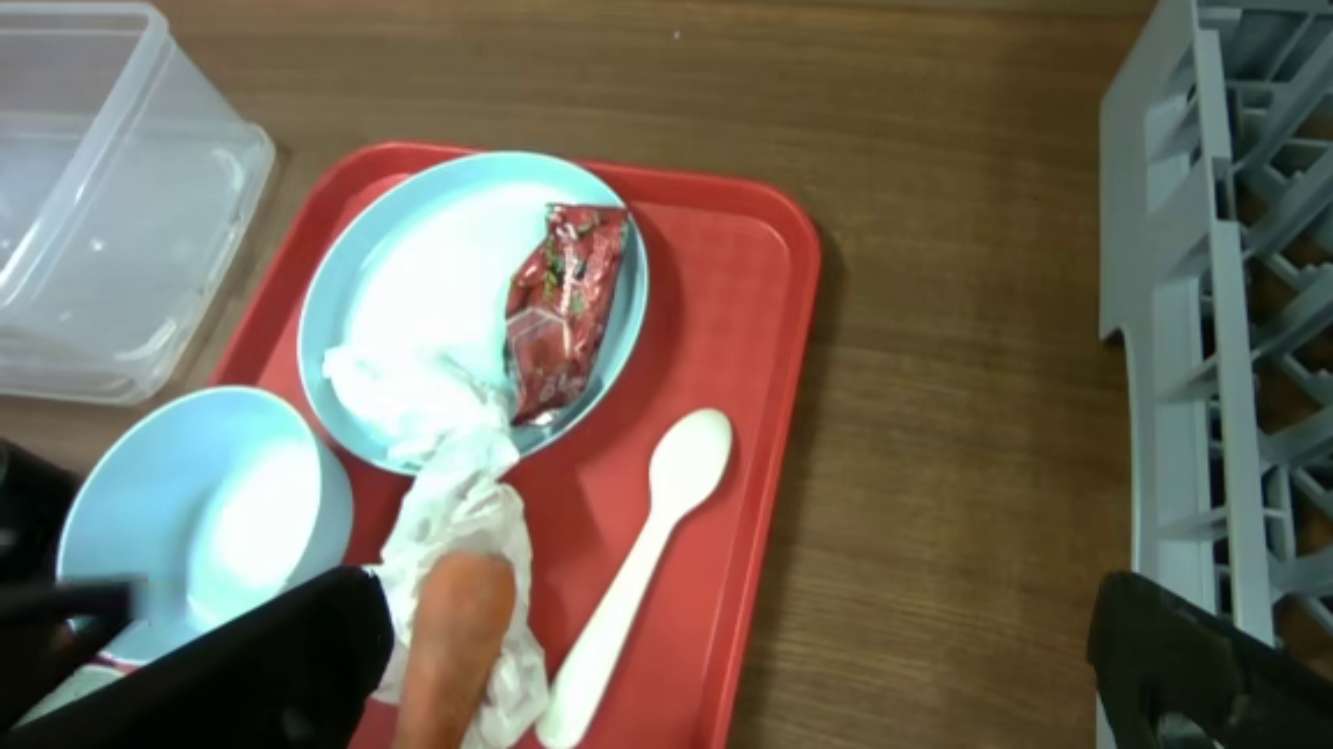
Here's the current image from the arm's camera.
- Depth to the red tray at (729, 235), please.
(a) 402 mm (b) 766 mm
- a
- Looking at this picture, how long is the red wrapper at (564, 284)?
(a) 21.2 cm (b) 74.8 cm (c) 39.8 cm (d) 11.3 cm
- d
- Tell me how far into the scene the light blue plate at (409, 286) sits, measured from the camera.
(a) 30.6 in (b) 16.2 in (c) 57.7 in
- b
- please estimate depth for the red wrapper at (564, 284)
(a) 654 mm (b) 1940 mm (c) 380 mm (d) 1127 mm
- c
